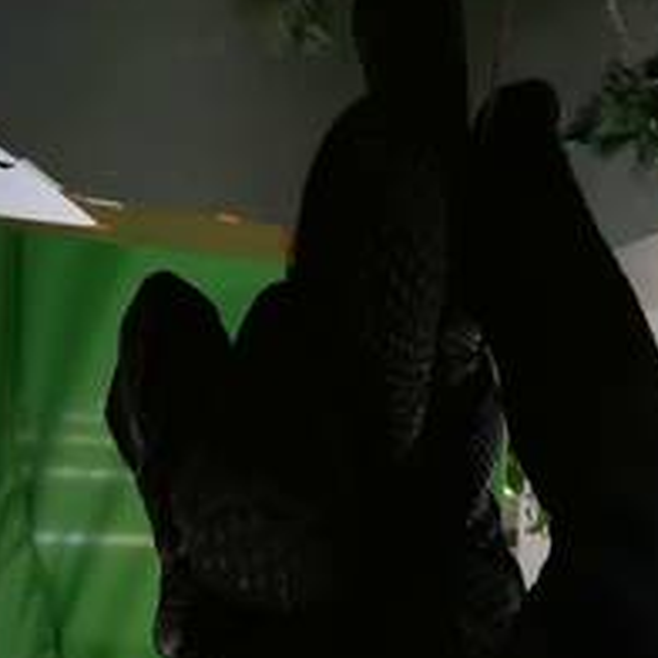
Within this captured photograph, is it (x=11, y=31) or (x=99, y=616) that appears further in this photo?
(x=99, y=616)

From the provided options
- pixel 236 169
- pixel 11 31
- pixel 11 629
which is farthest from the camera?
pixel 11 629

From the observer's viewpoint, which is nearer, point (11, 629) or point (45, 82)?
point (45, 82)

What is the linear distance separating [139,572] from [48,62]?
1.240 meters

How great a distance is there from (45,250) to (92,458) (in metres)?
0.387

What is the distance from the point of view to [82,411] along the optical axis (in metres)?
1.181

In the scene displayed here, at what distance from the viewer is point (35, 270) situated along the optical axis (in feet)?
3.820

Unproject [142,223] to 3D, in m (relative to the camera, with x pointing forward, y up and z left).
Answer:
(0.318, 0.050, 0.155)

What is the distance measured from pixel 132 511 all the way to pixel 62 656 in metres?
0.305

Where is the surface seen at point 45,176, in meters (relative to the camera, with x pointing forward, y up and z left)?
(0.251, 0.057, 0.187)

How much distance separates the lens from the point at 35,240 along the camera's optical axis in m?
1.166

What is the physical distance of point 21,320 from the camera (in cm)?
115.4

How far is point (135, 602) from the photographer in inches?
46.96

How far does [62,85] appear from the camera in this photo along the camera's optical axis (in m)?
0.176

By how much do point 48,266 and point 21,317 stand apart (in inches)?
4.41

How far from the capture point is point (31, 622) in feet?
3.742

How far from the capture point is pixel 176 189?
0.855 feet
